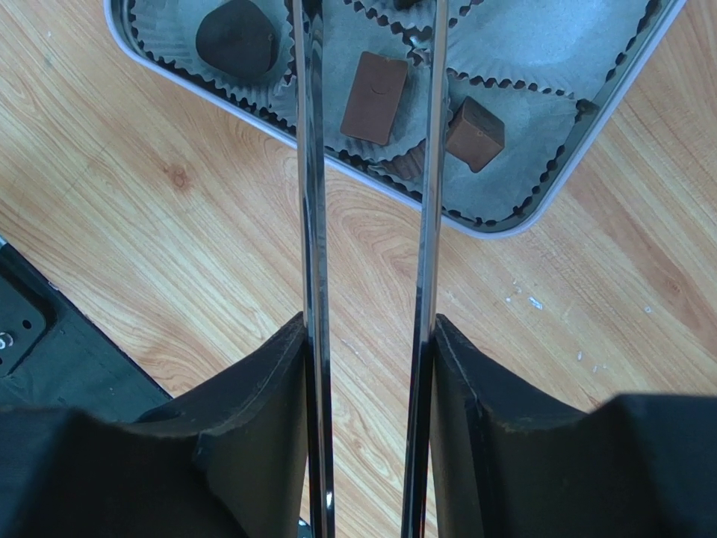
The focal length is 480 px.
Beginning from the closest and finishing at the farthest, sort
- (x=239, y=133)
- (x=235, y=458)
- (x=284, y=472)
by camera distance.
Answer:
(x=235, y=458) < (x=284, y=472) < (x=239, y=133)

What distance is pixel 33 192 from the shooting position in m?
0.28

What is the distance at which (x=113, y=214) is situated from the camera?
27.5 centimetres

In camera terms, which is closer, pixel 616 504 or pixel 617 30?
pixel 616 504

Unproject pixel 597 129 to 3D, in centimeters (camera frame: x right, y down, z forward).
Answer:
(8.1, -4.7, 16.1)

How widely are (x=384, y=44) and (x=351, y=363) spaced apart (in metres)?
0.17

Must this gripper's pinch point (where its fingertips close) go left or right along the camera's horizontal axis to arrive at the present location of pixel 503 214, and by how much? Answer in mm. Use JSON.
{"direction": "right", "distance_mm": 58}

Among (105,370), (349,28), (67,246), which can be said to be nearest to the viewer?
(349,28)

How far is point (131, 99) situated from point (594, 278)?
25.3 cm

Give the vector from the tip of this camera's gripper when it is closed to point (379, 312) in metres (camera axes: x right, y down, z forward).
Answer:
(0.009, 0.007, 0.114)

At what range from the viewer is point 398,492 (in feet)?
0.99

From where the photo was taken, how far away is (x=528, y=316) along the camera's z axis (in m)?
0.25

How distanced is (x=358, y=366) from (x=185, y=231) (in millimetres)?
124

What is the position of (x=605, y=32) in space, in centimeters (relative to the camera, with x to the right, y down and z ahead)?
(9.4, -9.0, 17.9)

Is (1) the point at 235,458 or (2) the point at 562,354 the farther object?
(2) the point at 562,354

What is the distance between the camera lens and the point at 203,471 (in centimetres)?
5.2

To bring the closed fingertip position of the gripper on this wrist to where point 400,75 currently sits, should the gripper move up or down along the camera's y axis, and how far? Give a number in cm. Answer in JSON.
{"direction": "up", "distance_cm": 9.8}

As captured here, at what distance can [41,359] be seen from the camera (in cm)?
31.7

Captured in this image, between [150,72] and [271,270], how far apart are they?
118 millimetres

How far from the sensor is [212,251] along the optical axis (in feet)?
0.89

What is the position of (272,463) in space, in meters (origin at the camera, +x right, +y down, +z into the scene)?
(-0.015, 0.034, 0.085)

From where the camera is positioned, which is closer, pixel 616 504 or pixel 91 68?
pixel 616 504

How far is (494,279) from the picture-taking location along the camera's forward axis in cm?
24.5

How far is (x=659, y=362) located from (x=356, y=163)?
18.5cm

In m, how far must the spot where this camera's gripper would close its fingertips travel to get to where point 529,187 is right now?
0.10

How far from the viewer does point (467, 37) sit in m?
0.19

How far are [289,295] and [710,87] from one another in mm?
221
